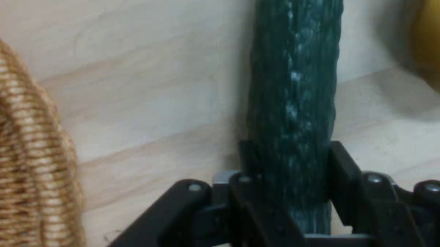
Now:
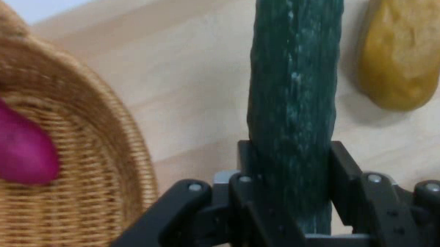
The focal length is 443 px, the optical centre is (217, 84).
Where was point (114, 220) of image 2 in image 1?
[28, 244]
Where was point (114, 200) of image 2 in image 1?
[28, 214]
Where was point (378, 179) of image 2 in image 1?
on the gripper
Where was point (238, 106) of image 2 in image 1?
[220, 82]
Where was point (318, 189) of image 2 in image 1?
moved
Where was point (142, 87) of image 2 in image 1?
[78, 46]
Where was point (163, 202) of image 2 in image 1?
on the gripper
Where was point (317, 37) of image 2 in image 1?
moved
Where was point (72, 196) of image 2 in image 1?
out of view
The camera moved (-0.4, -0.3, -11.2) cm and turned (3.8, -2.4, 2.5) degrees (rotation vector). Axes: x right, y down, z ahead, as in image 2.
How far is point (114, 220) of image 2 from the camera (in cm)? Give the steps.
Same point in image 1: (28, 244)
Lens distortion: small
With the camera's turn undone = (28, 244) rotated by (-3.8, 2.4, -2.5) degrees = (53, 283)
Disparity in y = 283 - 220 = 63 px
Pixels from centre = 283 - 84 = 199 px
Depth = (focal length · move down - pixels from centre · move ahead) / disparity = (443 · (-0.3) - 199 · (-11.2)) / 63 = (-132.9 - (-2228.8)) / 63 = 2095.9 / 63 = 33.3 cm
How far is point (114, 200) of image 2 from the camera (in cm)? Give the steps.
Same point in image 1: (28, 214)
Lens distortion: small
With the camera's turn undone = (28, 214) rotated by (-3.8, 2.4, -2.5) degrees = (52, 252)
Disparity in x = 52 - 114 = -62 px
Pixels from centre = 52 - 217 = -165 px
Depth = (focal length · move right - pixels from centre · move ahead) / disparity = (443 · (-0.4) - (-165) · (-11.2)) / (-62) = (-177.2 - 1848) / (-62) = -2025.2 / (-62) = 32.7 cm
